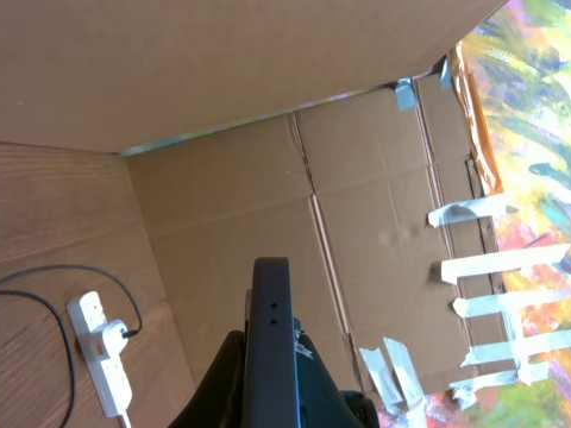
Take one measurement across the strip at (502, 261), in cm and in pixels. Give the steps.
Physical span ≈ 31.7 cm
Opposite edges: (442, 273), (568, 250)
Span in the image = √((568 − 442)² + (273 − 250)²) = 128 px
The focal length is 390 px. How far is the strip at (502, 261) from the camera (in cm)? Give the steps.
Depth = focal length × physical span ÷ span in the image = 390 × 31.7 ÷ 128 = 96.6 cm
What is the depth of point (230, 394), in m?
0.064
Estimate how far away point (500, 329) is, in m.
0.984
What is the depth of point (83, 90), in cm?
45.5
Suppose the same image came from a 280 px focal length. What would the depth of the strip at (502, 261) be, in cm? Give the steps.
Depth = focal length × physical span ÷ span in the image = 280 × 31.7 ÷ 128 = 69.3 cm
